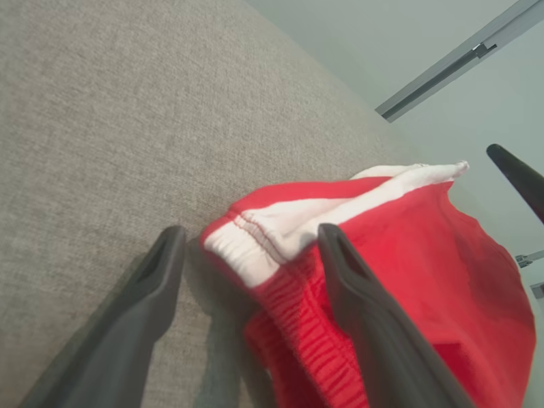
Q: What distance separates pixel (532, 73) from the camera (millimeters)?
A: 685 millimetres.
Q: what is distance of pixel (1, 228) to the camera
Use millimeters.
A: 85 millimetres.
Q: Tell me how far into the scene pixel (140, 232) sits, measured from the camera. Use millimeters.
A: 111 millimetres.
